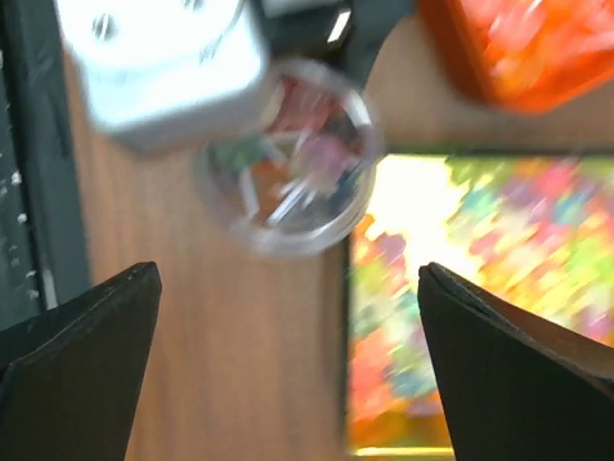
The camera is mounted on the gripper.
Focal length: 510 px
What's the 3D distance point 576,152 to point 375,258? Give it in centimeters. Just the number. 12.8
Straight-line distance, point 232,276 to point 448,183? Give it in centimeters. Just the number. 13.6
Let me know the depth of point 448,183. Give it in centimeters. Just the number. 28.4
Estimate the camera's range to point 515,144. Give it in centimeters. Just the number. 28.8
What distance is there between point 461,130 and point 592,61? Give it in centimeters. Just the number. 7.5
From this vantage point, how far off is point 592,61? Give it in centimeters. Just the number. 26.7
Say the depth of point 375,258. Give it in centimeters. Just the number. 29.3
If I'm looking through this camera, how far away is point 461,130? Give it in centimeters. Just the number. 28.5
